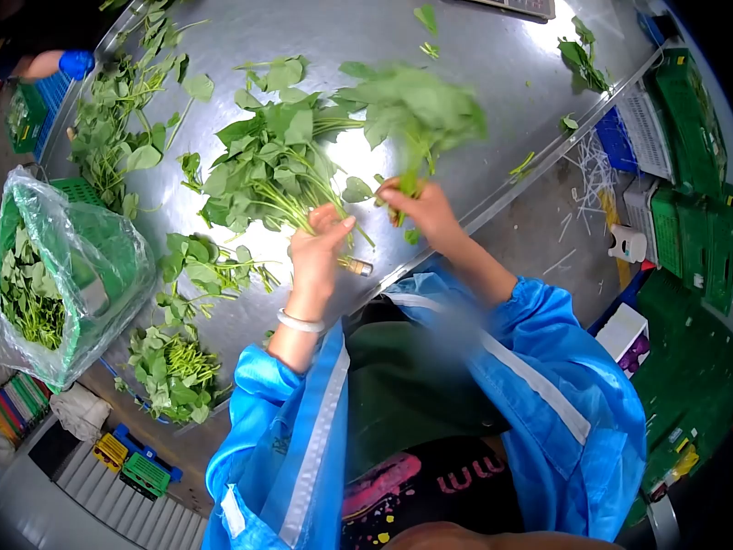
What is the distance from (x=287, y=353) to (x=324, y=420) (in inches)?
5.84

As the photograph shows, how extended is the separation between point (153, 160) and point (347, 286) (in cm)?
55.8

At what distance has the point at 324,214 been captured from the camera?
1.344 ft

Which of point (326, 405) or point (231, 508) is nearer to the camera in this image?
point (231, 508)

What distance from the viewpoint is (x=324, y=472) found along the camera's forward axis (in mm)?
189

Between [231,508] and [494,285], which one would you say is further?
[494,285]

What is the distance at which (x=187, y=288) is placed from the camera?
60.3 centimetres

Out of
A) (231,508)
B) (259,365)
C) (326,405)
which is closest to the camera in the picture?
(231,508)

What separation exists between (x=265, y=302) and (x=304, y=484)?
1.594 ft

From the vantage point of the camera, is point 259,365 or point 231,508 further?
point 259,365

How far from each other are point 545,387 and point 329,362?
0.774ft

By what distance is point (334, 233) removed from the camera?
0.391 meters

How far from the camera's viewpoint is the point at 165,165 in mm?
508

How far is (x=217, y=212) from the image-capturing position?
52.7 cm

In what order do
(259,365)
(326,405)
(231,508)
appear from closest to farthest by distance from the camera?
1. (231,508)
2. (326,405)
3. (259,365)

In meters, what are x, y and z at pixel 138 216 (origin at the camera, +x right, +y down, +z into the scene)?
(-0.583, -0.160, 0.542)

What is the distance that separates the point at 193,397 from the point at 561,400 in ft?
2.724

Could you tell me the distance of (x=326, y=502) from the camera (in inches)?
6.46

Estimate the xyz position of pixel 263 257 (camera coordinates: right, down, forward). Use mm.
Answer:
(-221, -38, 582)

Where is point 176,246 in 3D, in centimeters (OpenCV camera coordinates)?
(-45.3, -7.2, 56.4)

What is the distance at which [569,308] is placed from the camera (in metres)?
0.316

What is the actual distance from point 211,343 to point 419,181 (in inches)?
25.86

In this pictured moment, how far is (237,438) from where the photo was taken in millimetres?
287
